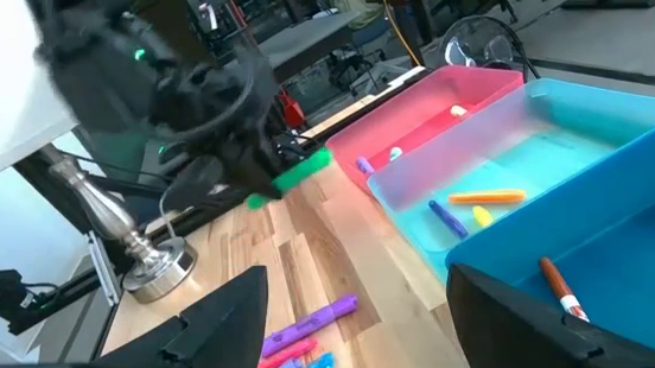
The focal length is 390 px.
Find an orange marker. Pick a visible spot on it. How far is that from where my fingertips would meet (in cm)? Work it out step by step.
Where the fingertips would meet: at (364, 278), depth ≈ 10.9 cm
Orange marker: at (488, 197), depth ≈ 43.5 cm
Ahead = object depth - fingertip depth = 43.5 - 10.9 = 32.6 cm
Right of the fingertips ≈ 17.2 cm
Down from the fingertips ≈ -3.5 cm
Straight-line distance = sqrt(ahead^2 + right^2 + down^2) = sqrt(32.6^2 + 17.2^2 + (-3.5)^2) = 37.0 cm
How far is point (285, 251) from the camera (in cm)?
56.3
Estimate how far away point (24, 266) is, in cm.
273.6
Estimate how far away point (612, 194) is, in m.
0.33
